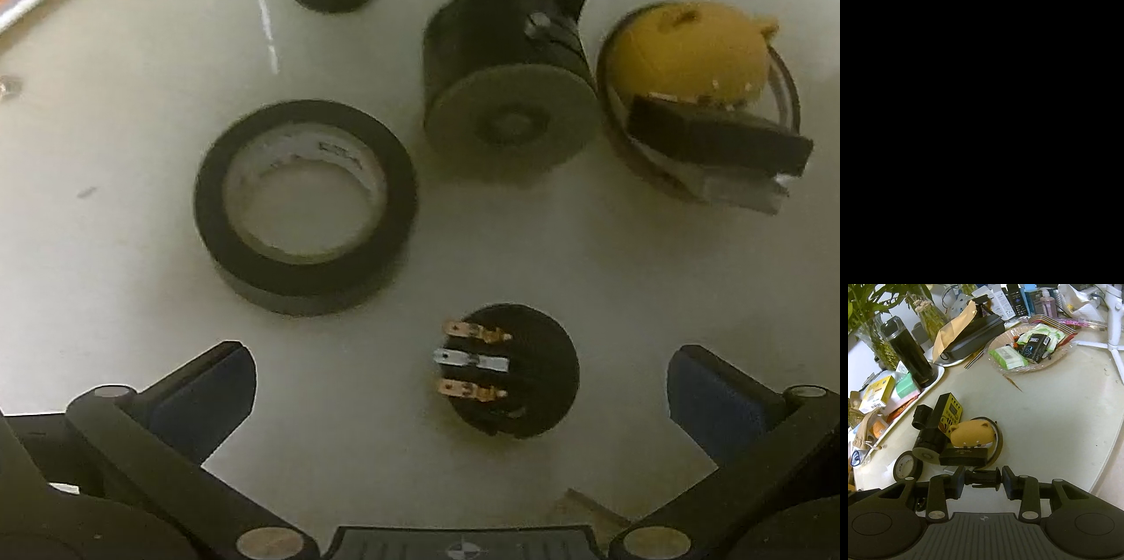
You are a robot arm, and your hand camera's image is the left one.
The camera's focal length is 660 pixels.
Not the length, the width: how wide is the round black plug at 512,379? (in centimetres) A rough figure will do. approx. 4 centimetres
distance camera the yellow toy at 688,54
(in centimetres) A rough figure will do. approx. 22 centimetres
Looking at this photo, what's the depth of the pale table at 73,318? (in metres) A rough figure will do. approx. 0.19 metres
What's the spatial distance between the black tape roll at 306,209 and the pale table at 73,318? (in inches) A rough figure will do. approx. 4 inches
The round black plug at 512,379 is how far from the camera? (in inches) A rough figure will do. approx. 7 inches
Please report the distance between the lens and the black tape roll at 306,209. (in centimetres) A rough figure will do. approx. 22 centimetres
